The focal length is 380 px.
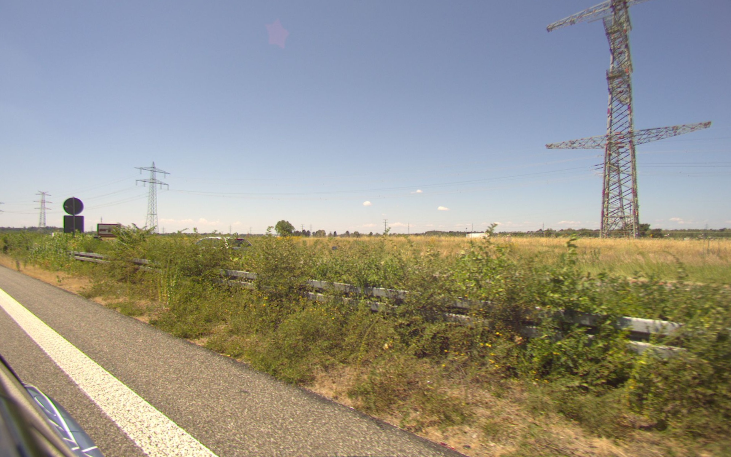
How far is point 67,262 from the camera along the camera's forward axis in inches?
591

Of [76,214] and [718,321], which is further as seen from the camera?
[76,214]

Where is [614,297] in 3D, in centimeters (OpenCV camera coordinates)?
(225, 60, 336)

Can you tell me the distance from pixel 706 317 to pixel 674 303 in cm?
23

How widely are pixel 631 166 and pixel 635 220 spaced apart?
11071 mm

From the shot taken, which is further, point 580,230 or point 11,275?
point 11,275

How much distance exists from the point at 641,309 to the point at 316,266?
4048 mm

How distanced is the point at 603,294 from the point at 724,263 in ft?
68.3

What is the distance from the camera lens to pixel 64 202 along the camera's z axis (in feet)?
54.2

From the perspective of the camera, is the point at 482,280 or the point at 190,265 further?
the point at 190,265

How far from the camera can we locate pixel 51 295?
9.02m

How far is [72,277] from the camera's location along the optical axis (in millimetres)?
12571

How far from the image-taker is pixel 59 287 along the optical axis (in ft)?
35.2

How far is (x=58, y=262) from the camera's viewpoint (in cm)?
1585

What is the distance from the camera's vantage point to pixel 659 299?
3.29 metres

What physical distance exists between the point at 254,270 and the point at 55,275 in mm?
10786

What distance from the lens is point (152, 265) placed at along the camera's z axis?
360 inches

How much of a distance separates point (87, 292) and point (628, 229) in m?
93.8

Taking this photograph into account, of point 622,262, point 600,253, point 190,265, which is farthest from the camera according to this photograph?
point 600,253

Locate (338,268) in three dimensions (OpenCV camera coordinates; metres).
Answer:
(-0.31, 0.59, 5.64)

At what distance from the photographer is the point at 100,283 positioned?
36.6ft

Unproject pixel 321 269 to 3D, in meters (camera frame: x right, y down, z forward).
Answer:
(-0.61, 0.65, 6.13)

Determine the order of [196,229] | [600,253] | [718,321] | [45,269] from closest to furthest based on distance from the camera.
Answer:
[718,321] < [196,229] < [45,269] < [600,253]
